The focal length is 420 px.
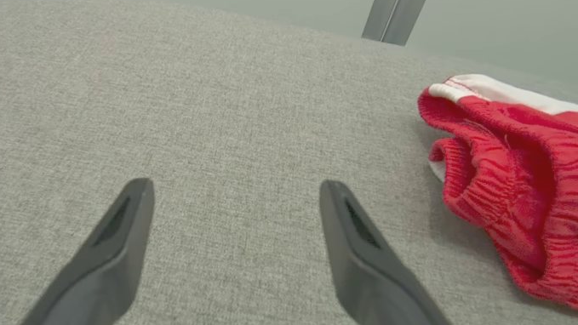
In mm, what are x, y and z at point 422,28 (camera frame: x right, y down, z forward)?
(205, -209, 684)

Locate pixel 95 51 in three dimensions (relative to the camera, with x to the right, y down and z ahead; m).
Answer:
(-0.130, -0.076, 0.267)

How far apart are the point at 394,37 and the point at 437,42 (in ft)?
0.214

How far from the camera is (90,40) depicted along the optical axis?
27.8cm

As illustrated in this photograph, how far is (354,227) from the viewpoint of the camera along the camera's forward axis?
0.296ft

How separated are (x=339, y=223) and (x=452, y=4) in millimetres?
660

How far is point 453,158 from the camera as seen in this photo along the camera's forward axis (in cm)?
19.1

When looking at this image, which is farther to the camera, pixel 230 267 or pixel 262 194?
pixel 262 194

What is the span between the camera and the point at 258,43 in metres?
0.321

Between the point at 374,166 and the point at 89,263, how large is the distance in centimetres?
17.9

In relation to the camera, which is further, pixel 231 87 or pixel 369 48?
pixel 369 48

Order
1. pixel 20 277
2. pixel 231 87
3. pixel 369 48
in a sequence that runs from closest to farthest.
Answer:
pixel 20 277
pixel 231 87
pixel 369 48

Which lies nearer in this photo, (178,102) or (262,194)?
(262,194)

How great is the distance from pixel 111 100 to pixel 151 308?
0.132m

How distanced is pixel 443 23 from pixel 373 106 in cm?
47.2

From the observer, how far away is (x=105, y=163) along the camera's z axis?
19.3 cm

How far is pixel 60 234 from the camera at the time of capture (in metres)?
0.159

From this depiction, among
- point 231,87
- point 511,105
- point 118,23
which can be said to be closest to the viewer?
point 511,105

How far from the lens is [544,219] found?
17.7 cm

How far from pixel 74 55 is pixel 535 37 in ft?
2.199

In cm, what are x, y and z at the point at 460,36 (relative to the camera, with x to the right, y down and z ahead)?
(26.2, -19.6, 68.7)

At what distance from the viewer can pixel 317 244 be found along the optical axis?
0.607ft

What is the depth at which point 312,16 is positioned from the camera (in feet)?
2.222
